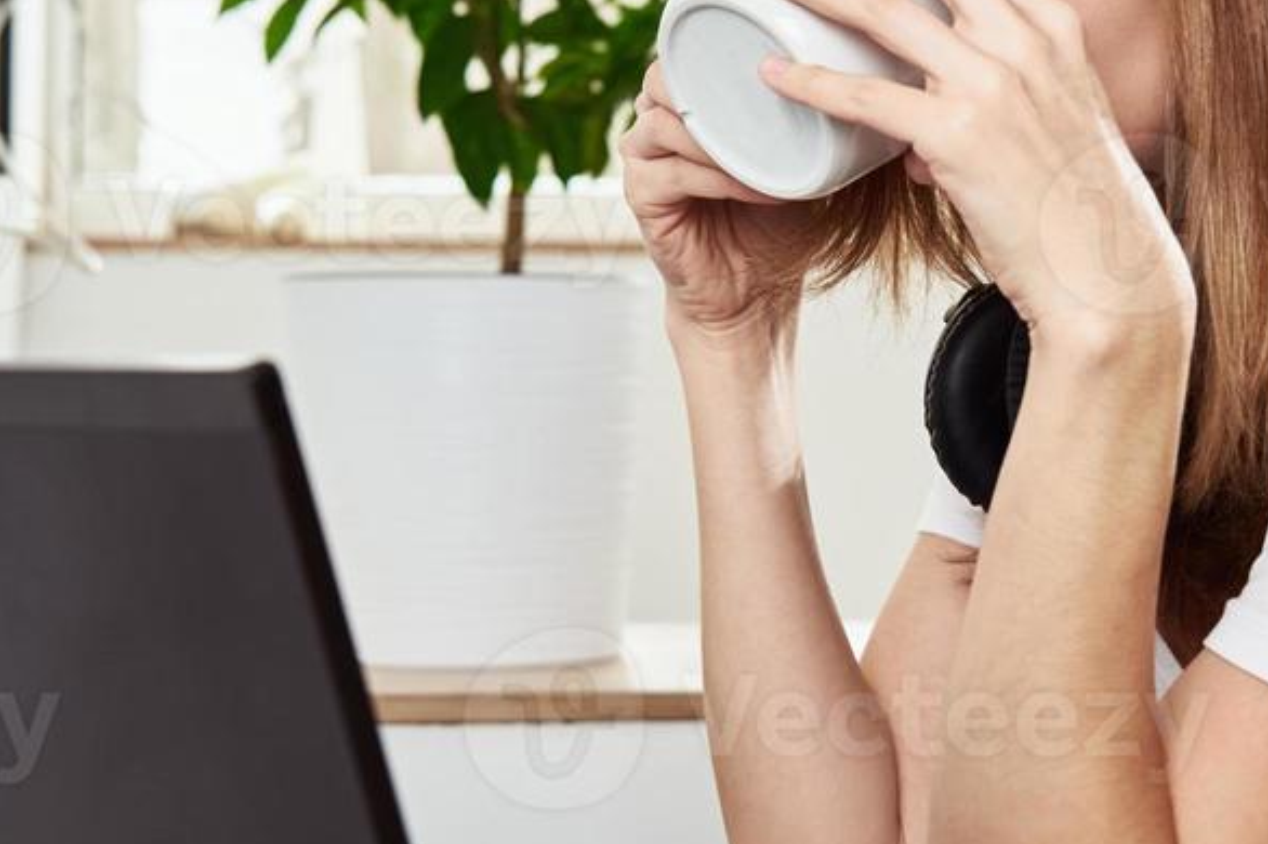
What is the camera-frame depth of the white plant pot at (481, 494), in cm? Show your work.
Opposite edges: (459, 270), (459, 670)
Actual span across the view ~ 30.1 cm
Span in the image = 670 - 270 = 400 px
Focal length ~ 2560 px
Distance from the camera = focal length * actual span / span in the image = 2560 * 30.1 / 400 = 192.6 cm
